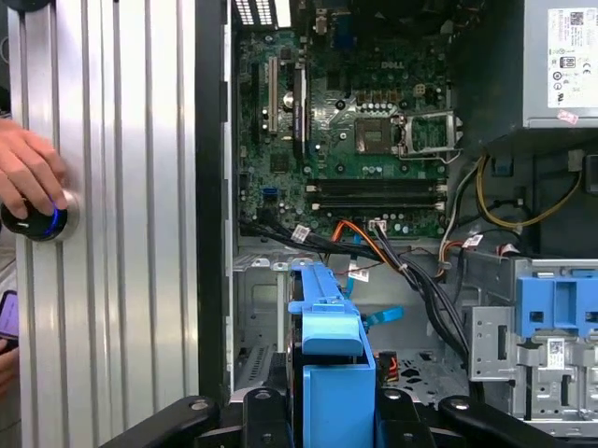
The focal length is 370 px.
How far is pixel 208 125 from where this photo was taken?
282mm

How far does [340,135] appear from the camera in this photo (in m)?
0.433

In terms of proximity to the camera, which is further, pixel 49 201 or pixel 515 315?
pixel 49 201

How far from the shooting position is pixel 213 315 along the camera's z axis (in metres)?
0.286

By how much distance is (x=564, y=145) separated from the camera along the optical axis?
0.356 metres

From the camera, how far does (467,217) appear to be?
443 millimetres

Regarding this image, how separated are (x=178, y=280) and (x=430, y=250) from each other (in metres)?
0.311

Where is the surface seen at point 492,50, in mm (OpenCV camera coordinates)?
(181, -164, 339)

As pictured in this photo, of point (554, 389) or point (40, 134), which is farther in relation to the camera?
point (40, 134)

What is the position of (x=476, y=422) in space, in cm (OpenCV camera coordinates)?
(5.0, 5.5, 10.3)

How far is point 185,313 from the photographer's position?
472 mm

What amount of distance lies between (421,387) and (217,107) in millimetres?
327

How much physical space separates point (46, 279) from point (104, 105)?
0.235 meters

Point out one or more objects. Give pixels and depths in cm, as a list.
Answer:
- disk [327, 374]: 10.9 cm

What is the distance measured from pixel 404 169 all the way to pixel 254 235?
0.631 ft

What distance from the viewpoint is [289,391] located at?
0.410 feet

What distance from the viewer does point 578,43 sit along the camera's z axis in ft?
0.947

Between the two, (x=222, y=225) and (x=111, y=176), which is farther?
(x=111, y=176)
